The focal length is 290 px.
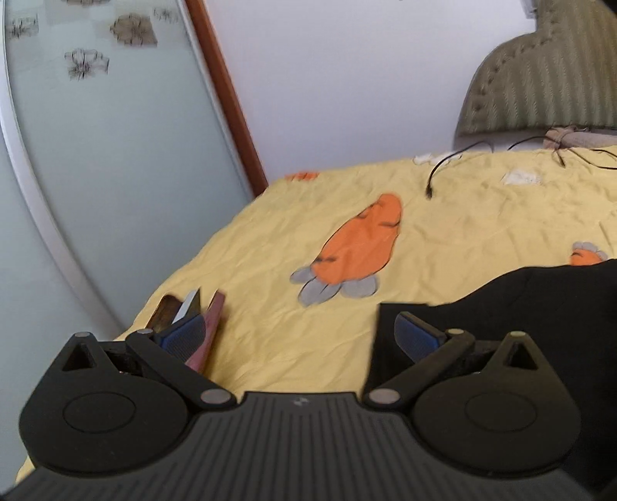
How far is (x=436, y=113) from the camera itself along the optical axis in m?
0.79

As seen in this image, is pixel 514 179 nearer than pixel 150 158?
Yes

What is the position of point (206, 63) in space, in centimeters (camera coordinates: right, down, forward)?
(-36.2, -70.0, 89.6)

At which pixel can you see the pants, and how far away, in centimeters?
[521,308], 15.3 centimeters

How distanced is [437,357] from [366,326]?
13.8 cm

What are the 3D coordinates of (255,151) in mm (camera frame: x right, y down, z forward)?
(-179, -373, 1080)

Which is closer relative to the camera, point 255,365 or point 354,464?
point 354,464

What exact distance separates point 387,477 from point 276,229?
0.39 metres

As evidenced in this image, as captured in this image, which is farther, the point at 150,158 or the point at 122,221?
the point at 150,158

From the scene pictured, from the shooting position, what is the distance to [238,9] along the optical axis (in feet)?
2.60

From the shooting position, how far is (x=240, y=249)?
0.39m

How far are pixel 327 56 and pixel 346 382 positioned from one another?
97.0 cm

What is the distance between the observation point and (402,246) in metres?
0.29

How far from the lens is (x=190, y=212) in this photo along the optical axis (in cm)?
83.2

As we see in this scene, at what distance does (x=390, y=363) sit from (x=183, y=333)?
0.405 feet

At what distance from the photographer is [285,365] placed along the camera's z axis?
0.655 ft

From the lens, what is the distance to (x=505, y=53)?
1.833ft

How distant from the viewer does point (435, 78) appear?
0.73 m
